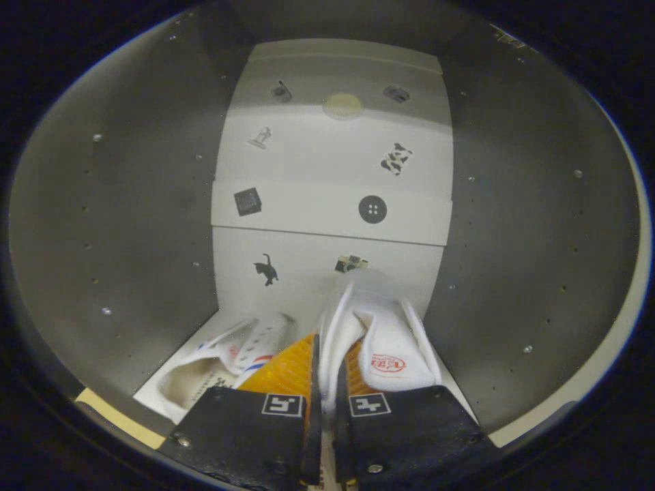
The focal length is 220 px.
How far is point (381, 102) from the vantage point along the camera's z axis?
0.242 metres

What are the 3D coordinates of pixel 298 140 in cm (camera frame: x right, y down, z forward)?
(-3.7, -15.8, 25.7)

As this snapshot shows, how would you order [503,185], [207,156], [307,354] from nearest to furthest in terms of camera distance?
[307,354] < [503,185] < [207,156]

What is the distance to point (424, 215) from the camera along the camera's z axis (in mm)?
268

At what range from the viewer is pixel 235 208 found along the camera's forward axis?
275 millimetres

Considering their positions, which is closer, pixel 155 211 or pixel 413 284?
pixel 155 211

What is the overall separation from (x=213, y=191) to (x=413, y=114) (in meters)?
0.313

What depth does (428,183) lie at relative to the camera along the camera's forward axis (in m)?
0.262

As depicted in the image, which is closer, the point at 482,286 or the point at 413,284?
the point at 482,286

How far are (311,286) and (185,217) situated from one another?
7.66 inches

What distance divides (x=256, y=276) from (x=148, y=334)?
0.178 meters

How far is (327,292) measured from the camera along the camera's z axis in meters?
0.292

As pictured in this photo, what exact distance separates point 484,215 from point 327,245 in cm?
19.9

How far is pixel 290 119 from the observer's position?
25.1 centimetres

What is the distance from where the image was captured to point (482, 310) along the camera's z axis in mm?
178

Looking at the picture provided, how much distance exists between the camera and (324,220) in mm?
275

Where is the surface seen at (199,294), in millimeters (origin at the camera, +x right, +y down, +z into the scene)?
(-177, 78, 260)

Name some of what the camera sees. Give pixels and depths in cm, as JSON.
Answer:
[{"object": "shoe cabinet", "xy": [140, 204], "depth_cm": 14.7}, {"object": "black cat", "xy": [266, 269], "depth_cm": 29.1}]
